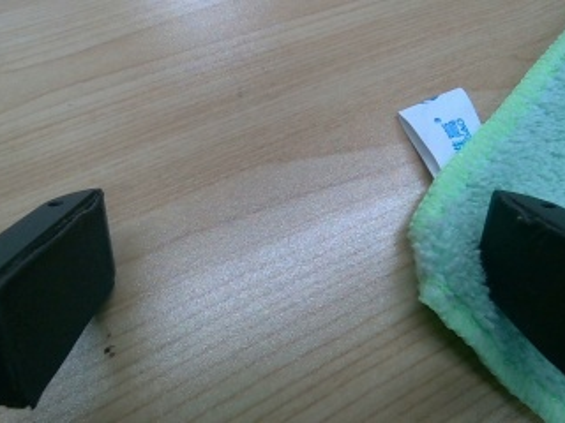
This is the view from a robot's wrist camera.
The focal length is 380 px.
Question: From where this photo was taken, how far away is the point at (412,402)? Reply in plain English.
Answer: The depth is 3.4 inches.

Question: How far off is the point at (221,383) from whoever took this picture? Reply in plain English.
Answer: It's roughly 3.4 inches from the lens.

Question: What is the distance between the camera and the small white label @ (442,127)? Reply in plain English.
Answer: Around 4.5 inches.

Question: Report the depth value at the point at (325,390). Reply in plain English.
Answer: That's 3.4 inches.

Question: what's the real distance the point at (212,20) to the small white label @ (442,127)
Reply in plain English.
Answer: About 3.3 inches.

